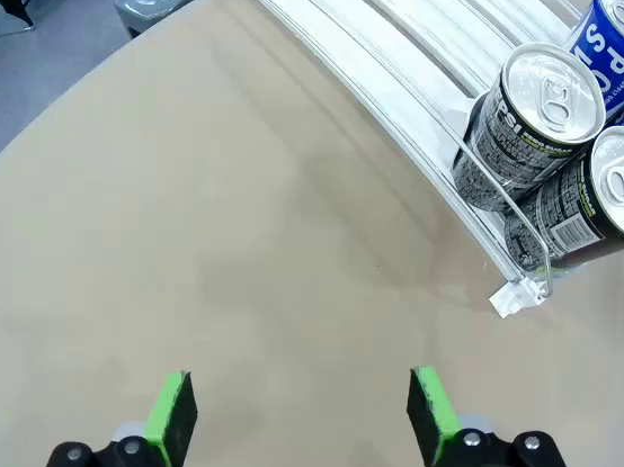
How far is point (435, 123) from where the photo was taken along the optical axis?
0.900ft

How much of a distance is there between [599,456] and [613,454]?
14 mm

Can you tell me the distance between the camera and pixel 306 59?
0.989 feet

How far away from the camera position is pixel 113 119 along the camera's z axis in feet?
1.01

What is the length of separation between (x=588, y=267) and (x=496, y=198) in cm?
10.4

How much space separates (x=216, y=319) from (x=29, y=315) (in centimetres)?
17.3

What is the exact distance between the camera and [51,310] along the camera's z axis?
0.908ft

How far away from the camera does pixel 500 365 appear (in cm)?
23.9

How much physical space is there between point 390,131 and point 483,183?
0.09 metres

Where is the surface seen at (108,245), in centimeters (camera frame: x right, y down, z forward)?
(-15.5, 0.8, 28.4)

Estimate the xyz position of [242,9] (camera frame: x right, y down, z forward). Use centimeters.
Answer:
(-6.0, -20.0, 32.1)

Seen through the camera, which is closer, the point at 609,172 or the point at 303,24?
the point at 609,172

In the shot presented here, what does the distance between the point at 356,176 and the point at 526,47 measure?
148mm

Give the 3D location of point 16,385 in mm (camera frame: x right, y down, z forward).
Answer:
(-254, 128, 265)

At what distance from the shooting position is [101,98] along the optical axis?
31.6 cm

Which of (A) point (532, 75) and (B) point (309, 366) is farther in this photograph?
(B) point (309, 366)

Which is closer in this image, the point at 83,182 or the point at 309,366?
the point at 309,366

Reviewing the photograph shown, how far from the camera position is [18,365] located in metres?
0.27

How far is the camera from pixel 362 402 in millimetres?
244

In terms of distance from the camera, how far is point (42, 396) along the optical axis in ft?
0.86

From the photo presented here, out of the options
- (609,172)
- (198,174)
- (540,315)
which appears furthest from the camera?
(198,174)

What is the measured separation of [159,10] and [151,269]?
3.093 ft

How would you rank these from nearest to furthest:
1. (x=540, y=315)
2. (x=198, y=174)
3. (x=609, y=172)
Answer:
(x=609, y=172) → (x=540, y=315) → (x=198, y=174)
